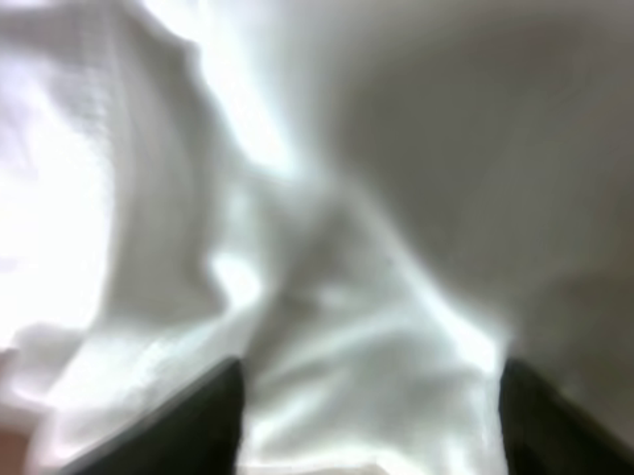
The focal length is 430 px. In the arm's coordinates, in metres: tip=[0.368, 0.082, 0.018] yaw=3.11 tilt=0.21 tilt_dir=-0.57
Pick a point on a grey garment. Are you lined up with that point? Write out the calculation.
Grey garment: pixel (433, 186)
Going straight down, the gripper lands at: (391, 323)
Offset right in the picture ≈ 0.010 m
Offset up in the picture ≈ 0.040 m
Picture right, in the arm's axes = (cos(yaw), sin(yaw)) = (cos(3.11), sin(3.11)) = (-1.000, 0.032)
Picture up, in the arm's axes = (-sin(yaw), cos(yaw)) = (-0.032, -1.000)
Move = offset right × picture right + offset up × picture up = 0.010 × (-1.000, 0.032) + 0.040 × (-0.032, -1.000) = (-0.011, -0.040) m
Goal = tip + move = (0.368, 0.082) + (-0.011, -0.040) = (0.357, 0.042) m
Length of the move = √((-0.011)² + (-0.040)²) = 0.041 m
Lined up (within 0.02 m)? 0.041 ≥ 0.02, so no
